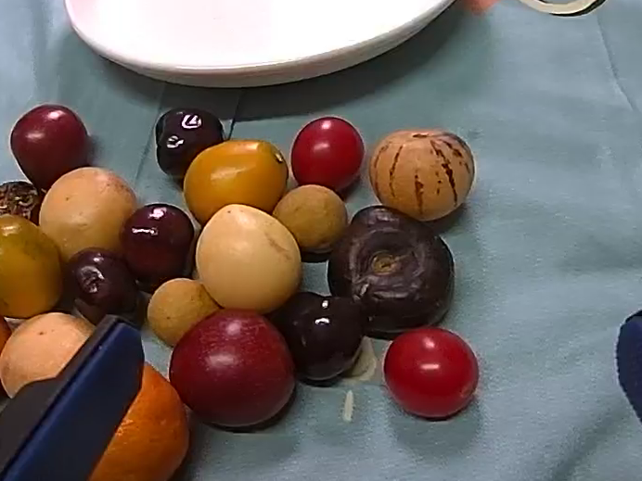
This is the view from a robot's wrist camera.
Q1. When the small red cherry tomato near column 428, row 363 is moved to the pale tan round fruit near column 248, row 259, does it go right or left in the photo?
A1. Left

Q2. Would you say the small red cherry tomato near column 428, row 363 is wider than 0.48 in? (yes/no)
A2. Yes

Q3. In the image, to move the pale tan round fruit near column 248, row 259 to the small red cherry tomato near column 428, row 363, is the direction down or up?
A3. Down

